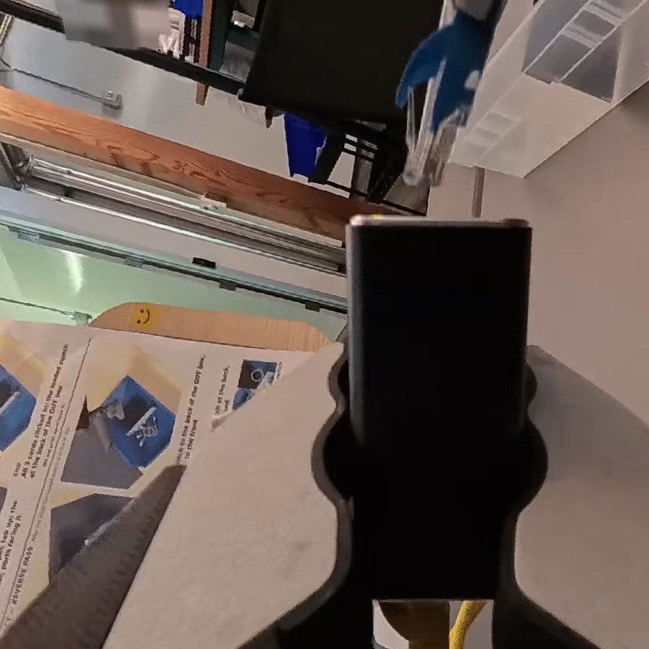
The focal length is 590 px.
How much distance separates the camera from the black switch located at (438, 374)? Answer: 88 mm
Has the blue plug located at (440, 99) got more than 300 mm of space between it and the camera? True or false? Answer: false
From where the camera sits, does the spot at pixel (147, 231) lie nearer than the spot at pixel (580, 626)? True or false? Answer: false
